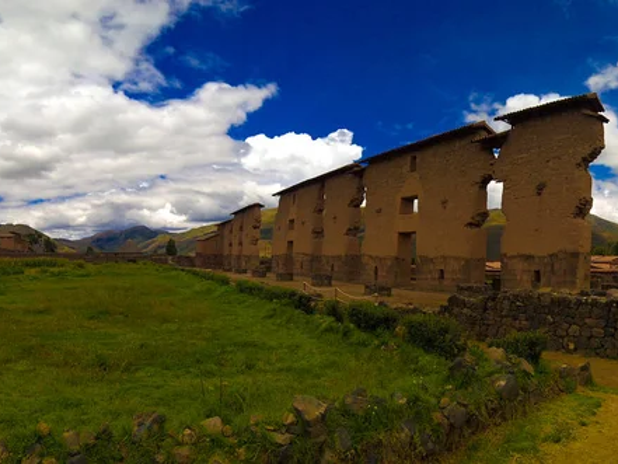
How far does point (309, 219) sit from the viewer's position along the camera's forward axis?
130 ft

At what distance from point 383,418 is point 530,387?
365cm

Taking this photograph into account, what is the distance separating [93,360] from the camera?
9115 millimetres

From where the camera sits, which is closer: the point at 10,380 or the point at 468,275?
the point at 10,380

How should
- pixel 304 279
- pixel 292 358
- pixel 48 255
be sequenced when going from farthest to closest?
pixel 48 255 → pixel 304 279 → pixel 292 358

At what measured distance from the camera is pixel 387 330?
38.4ft

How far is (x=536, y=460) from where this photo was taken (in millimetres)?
6103

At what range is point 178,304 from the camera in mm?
18726

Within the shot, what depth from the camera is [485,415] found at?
6957 mm

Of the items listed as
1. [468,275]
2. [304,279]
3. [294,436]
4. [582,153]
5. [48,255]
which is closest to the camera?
[294,436]

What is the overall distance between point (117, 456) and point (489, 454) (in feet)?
16.9

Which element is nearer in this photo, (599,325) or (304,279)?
(599,325)

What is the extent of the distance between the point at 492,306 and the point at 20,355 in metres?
14.3

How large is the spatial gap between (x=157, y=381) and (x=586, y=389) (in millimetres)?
8903

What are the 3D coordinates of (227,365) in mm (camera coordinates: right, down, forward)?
(-1877, 3064, 9530)

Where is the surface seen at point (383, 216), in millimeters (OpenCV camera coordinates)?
(5196, -1076, 29818)

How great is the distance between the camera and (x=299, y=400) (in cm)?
597

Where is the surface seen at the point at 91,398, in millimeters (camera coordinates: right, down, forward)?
(-3669, 2817, 6873)

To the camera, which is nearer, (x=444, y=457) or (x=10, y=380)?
(x=444, y=457)

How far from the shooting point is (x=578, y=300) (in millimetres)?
12845

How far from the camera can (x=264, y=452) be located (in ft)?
17.7

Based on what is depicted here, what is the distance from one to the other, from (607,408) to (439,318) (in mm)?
3467

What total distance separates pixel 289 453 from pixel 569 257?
18055 millimetres
